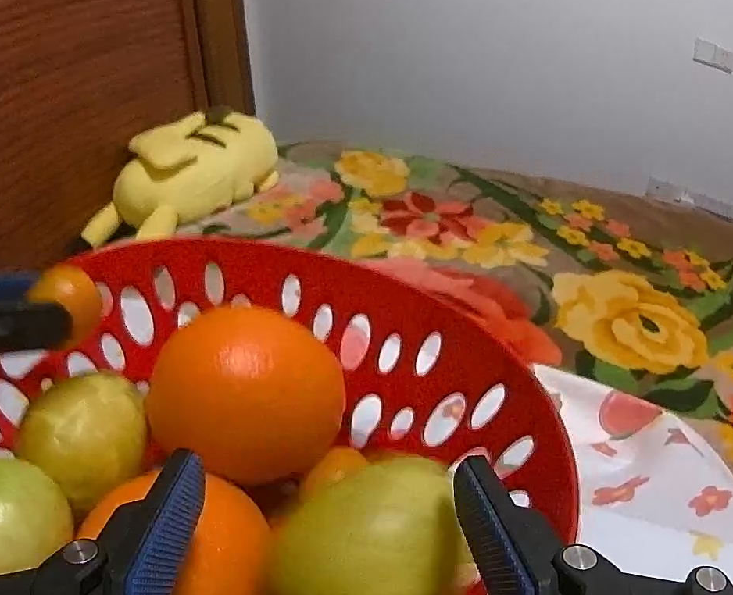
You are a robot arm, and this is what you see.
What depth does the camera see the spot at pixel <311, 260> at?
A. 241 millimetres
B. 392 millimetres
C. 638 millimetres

A

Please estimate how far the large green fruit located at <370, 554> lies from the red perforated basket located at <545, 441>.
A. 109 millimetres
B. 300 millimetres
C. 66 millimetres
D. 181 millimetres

C

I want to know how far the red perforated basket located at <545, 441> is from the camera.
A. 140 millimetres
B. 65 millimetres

A

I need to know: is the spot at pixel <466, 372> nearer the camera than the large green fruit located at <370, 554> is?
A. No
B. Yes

A

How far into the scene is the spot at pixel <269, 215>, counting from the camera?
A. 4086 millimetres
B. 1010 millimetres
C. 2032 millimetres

B

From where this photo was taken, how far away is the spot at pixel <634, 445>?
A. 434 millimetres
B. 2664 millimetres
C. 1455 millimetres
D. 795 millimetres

A

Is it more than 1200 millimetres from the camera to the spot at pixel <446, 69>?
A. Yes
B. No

A

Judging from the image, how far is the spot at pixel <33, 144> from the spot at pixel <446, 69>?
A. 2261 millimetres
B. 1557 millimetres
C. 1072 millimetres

B

